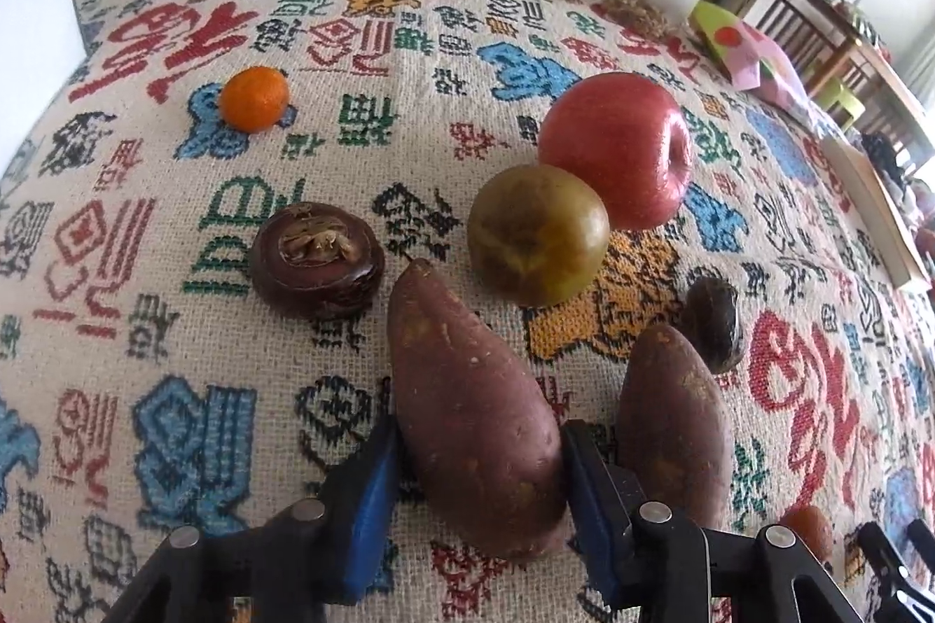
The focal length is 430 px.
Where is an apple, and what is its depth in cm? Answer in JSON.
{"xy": [615, 130], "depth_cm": 13.6}
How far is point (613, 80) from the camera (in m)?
0.139
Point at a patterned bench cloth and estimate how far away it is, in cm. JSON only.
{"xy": [117, 396], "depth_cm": 10.3}
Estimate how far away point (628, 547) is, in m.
0.067
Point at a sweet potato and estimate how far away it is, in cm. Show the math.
Pixel: (478, 428)
Endpoints: (402, 432), (539, 388)
Size in pixels = √((539 - 402)² + (432 - 388)²) = 144 px
Real size ≈ 3.5 cm
Depth = focal length · real size / size in pixels = 430 · 3.5 / 144 = 10.5 cm
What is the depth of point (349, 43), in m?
0.203
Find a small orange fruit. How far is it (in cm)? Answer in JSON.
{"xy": [253, 102], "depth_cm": 14.5}
